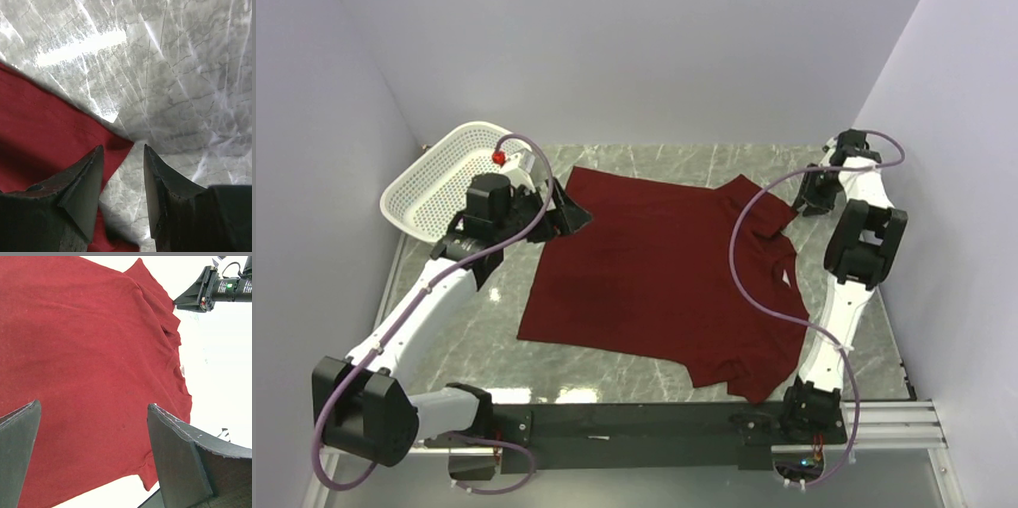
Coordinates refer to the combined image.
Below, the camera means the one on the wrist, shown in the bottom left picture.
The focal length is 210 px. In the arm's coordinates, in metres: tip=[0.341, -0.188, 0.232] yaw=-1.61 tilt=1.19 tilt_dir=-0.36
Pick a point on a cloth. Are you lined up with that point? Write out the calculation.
Cloth: pixel (65, 350)
Spot straight below the gripper: (13, 415)
Offset right in the picture: about 0.082 m
Offset up in the picture: about 0.123 m
Picture right, in the arm's axes = (cos(yaw), sin(yaw)) = (cos(-1.61), sin(-1.61)) = (-0.039, -0.999)
Picture up, in the arm's axes = (-sin(yaw), cos(yaw)) = (0.999, -0.039)
Move = offset right * picture right + offset up * picture up = 0.082 * (-0.039, -0.999) + 0.123 * (0.999, -0.039) = (0.120, -0.087) m
Target = tip + move = (0.341, -0.188) + (0.120, -0.087) = (0.461, -0.275) m
Distance to move = sqrt(0.120^2 + (-0.087)^2) = 0.148 m
Lined up (within 0.02 m)? 0.148 >= 0.02, so no
